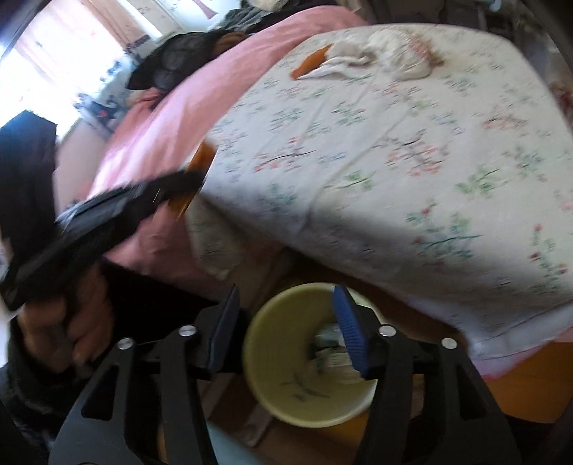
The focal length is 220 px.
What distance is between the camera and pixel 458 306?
0.180m

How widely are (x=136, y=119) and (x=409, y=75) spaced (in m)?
1.325

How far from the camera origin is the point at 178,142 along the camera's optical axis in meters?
0.333

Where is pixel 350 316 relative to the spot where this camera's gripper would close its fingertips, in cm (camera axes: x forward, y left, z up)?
(-4.1, -2.7, 0.0)

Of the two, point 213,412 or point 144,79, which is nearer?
point 213,412

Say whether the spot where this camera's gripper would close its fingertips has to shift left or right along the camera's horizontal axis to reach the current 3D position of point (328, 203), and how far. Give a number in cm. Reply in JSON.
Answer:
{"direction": "right", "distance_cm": 2.9}

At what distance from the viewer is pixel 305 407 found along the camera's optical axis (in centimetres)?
27.1

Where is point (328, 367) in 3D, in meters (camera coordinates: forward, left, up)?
(0.398, -0.093, -0.287)

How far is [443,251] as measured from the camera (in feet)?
0.351

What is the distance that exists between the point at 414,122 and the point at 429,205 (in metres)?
0.088

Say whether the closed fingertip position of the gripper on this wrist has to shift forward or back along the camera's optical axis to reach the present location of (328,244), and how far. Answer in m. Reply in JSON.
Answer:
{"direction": "forward", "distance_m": 0.067}

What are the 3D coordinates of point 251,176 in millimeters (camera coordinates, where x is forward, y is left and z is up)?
(207, 33, 54)

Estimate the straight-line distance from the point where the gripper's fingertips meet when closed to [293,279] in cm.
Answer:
46.8

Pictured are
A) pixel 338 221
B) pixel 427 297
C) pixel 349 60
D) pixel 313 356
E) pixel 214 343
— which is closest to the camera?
pixel 214 343

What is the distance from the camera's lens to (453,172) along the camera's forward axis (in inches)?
4.42

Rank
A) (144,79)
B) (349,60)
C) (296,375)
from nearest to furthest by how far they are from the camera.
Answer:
1. (349,60)
2. (296,375)
3. (144,79)

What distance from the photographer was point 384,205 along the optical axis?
0.426 ft

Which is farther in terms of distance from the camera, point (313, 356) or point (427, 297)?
point (313, 356)

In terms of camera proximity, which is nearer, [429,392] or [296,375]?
[429,392]

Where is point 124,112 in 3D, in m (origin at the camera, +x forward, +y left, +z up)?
(1.017, 1.075, 0.807)

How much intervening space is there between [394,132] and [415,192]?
6.6cm

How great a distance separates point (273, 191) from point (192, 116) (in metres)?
0.295

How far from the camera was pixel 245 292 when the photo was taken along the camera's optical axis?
1.697 feet

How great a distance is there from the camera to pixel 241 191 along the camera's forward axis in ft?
0.719

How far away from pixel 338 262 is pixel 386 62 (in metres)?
0.248

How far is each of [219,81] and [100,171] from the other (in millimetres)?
939

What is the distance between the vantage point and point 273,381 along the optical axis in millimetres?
313
